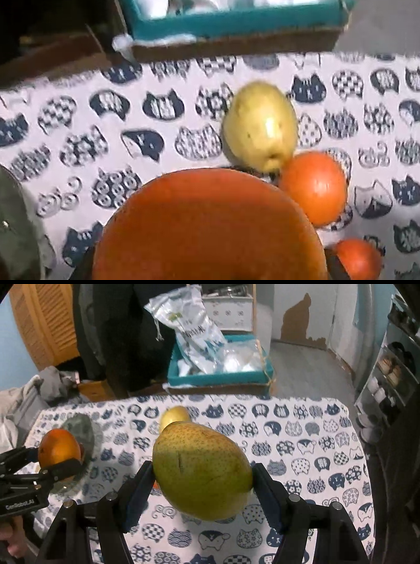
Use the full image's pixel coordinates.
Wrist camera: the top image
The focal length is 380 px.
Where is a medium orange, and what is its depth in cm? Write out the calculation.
Location: (314, 188)
Edge pixels: (293, 156), (343, 213)
Apparent size = √((343 - 293)² + (213 - 156)²) = 76 px
True size ≈ 5.9 cm
Distance = focal length × true size / apparent size = 380 × 5.9 / 76 = 29.5 cm
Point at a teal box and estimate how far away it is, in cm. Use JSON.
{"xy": [235, 22], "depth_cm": 50.0}
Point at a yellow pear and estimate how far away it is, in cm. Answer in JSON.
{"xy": [261, 126], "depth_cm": 29.2}
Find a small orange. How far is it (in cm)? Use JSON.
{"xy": [359, 261], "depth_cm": 25.8}
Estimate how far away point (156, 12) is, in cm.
52.4
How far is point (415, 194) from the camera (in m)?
0.34
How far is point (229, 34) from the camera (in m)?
0.51
